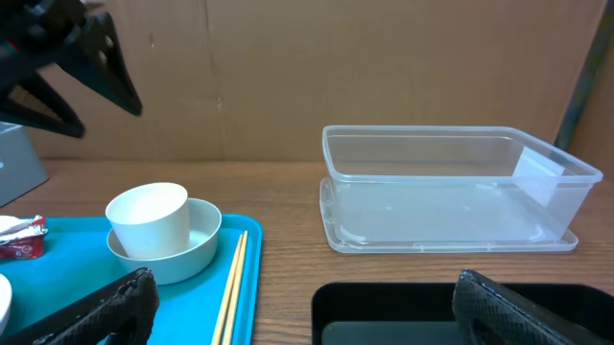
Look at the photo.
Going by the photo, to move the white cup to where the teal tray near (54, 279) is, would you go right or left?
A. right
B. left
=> B
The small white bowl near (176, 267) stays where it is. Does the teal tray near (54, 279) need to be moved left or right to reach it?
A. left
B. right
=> B
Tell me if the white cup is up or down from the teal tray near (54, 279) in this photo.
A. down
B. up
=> B
